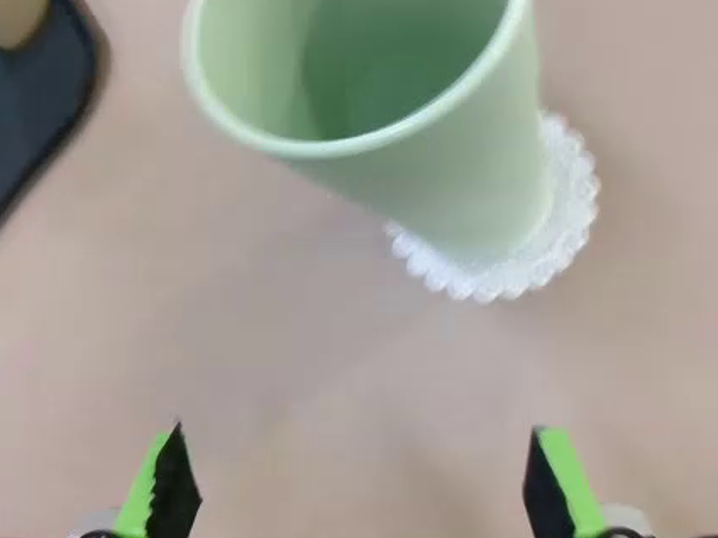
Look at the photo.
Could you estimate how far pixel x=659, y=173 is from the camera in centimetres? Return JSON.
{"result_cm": 24.8}
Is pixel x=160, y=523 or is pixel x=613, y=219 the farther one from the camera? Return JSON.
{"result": "pixel x=613, y=219"}
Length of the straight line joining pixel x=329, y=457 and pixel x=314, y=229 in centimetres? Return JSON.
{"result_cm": 11.1}
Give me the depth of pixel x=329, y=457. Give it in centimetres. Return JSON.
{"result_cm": 27.9}
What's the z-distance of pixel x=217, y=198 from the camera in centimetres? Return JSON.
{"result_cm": 33.0}
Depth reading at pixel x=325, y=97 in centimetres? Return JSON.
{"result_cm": 21.1}
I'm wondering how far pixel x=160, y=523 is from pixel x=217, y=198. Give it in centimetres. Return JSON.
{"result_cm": 24.2}
